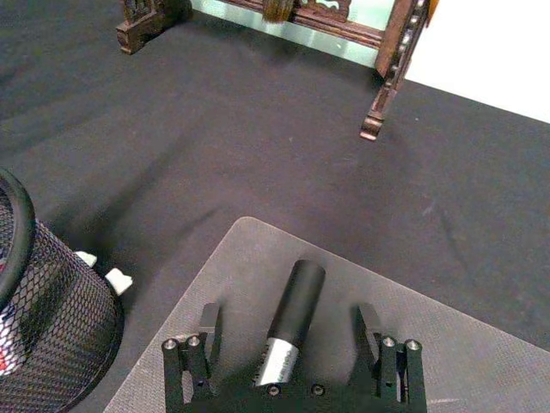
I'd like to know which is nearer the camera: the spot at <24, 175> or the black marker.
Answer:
the black marker
